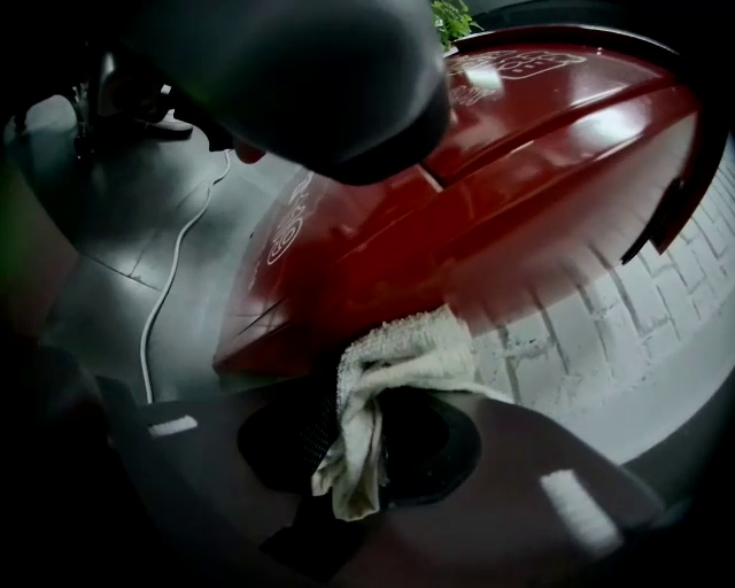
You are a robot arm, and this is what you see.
The depth of the point at (237, 178) minus the depth of the point at (211, 337) comes out to 149 mm.
The point at (265, 173) sits 460 mm from the camera.
The point at (227, 268) is farther from the camera than the point at (208, 334) by 69 mm.
The straight-line distance between the point at (208, 334) and the point at (237, 178) is 421 mm.
